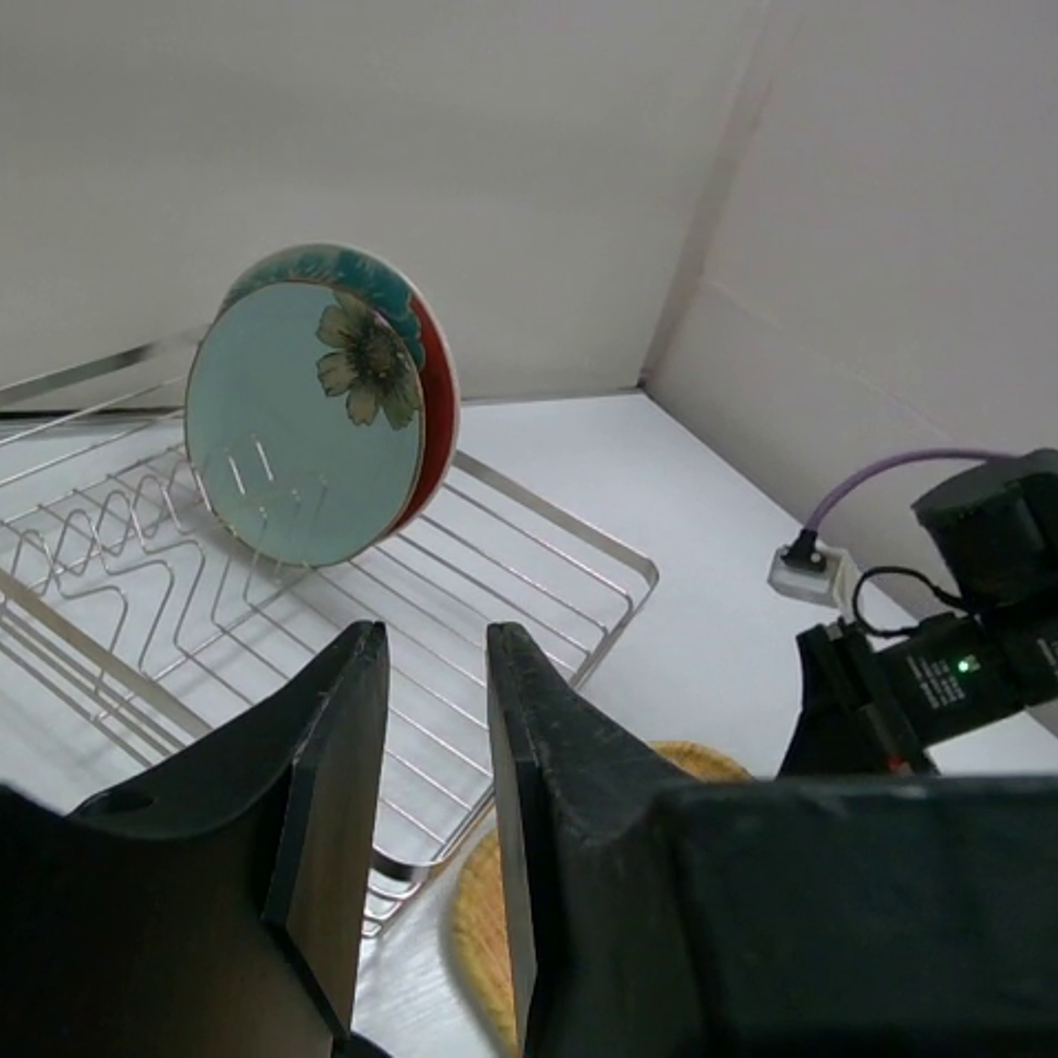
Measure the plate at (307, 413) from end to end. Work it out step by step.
Real span ~ 19.4 cm
Edges: (305, 281), (305, 563)
Apparent span = 563 - 281 = 282 px
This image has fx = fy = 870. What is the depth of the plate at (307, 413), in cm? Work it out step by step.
Depth = focal length * real span / apparent span = 870 * 19.4 / 282 = 59.9 cm
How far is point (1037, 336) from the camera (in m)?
0.76
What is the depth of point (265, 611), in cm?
61.0
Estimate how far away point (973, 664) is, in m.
0.44
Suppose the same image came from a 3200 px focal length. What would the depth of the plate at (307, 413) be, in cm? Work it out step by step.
Depth = focal length * real span / apparent span = 3200 * 19.4 / 282 = 220.1 cm
